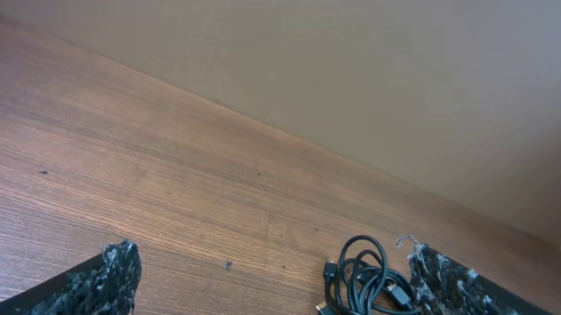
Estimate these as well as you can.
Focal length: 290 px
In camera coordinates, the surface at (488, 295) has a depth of 6 cm.
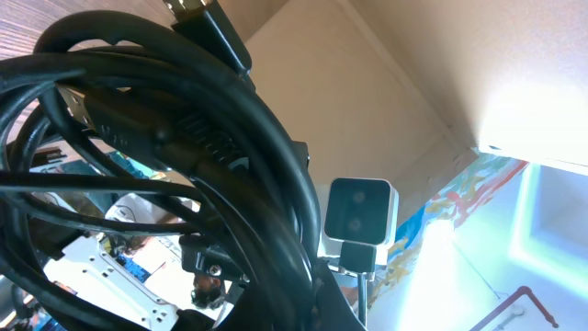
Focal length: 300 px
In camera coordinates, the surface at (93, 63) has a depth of 8 cm.
